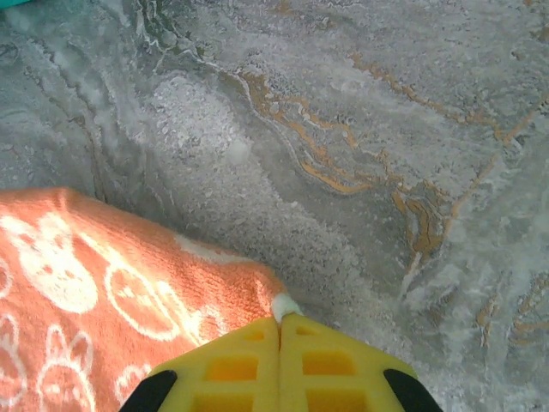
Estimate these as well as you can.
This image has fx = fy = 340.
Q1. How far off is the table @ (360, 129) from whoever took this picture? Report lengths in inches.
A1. Estimated at 5.9 inches.

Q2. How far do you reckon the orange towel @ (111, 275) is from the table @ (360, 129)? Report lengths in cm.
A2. Just about 14.3 centimeters.

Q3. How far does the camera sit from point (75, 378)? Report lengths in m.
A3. 0.197 meters, roughly.

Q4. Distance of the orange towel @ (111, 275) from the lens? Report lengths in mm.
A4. The orange towel @ (111, 275) sits about 172 millimeters away.

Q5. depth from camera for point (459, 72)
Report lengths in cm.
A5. Depth: 13.7 centimeters.

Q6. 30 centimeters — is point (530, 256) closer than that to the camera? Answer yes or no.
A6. yes

